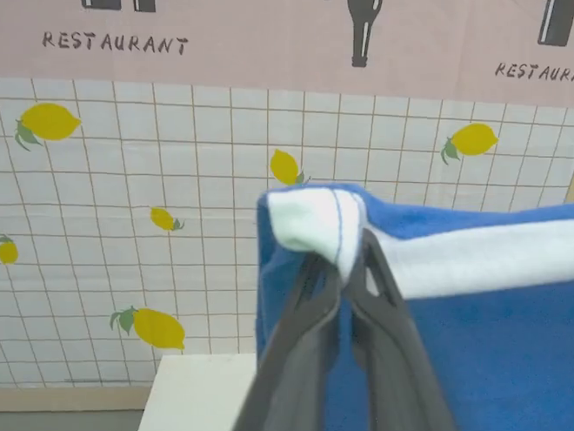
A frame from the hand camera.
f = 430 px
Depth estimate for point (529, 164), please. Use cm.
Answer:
Approximately 62.5 centimetres.
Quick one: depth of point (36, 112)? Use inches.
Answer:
22.3 inches, roughly.
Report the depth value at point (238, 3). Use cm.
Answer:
Maybe 52.0 centimetres.
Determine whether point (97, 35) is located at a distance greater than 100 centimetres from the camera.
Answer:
nope
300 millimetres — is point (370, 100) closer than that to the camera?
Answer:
nope
